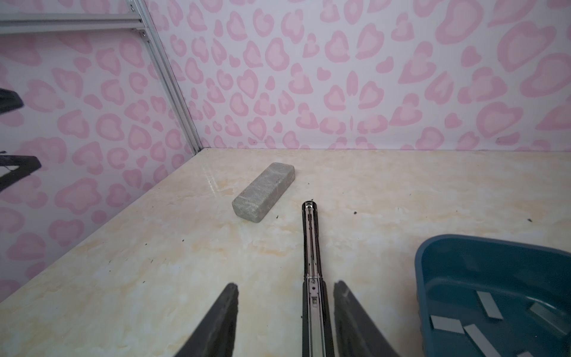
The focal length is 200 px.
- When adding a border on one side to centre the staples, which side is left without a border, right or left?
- left
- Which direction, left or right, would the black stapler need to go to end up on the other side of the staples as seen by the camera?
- right
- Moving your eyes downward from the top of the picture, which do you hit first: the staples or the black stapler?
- the black stapler
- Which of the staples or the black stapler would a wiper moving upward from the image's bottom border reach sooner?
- the staples
